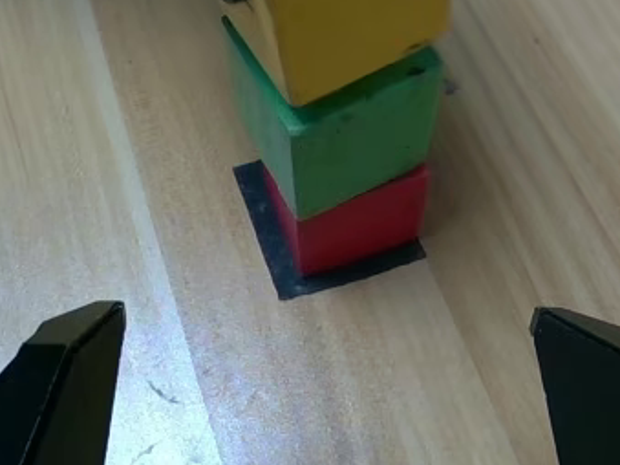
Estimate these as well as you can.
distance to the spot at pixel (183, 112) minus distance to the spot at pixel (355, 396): 6 centimetres
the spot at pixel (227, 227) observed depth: 25 centimetres
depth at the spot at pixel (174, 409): 22 centimetres
